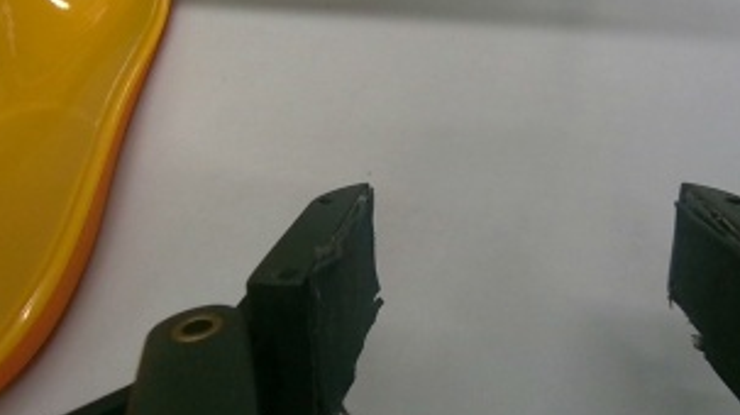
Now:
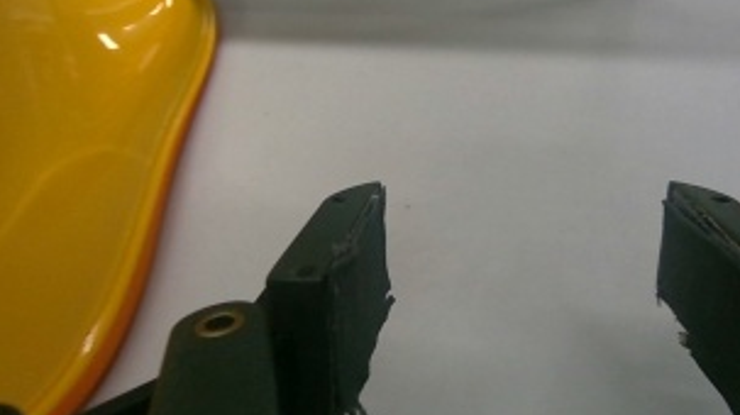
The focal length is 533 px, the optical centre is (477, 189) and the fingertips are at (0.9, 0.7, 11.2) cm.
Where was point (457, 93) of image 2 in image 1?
[425, 66]
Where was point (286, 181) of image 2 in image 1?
[246, 148]
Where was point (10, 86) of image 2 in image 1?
out of view
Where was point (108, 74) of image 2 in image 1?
[52, 30]
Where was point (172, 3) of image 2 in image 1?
out of view
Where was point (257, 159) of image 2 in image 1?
[215, 124]
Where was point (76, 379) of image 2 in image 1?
[15, 345]
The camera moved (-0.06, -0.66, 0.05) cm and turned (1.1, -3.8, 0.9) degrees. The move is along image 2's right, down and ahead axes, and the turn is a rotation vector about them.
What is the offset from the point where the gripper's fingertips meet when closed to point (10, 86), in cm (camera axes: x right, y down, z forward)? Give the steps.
Match in image 1: out of view, so can't triangulate
Depth by eye ≈ 18.1 cm
Right of the camera = (x - centre x) * depth / focal length = (10 - 477) * 18.1 / 533 = -15.9 cm
Down from the camera = (y - centre y) * depth / focal length = (86 - 189) * 18.1 / 533 = -3.5 cm
Offset = (right, down, depth) - fingertips = (-15.9, -3.5, 18.1) - (0.9, 0.7, 11.2) = (-16.8, -4.2, 6.9) cm
Between the fingers? no
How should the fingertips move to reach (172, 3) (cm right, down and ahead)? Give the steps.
Match in image 1: out of view, so can't triangulate
Depth by eye ≈ 21.2 cm
Right of the camera ≈ -12.3 cm
Down from the camera ≈ -7.5 cm
Offset = (right, down, depth) - fingertips = (-12.3, -7.5, 21.2) - (0.9, 0.7, 11.2) = (-13.2, -8.2, 10.0) cm
Between the fingers? no
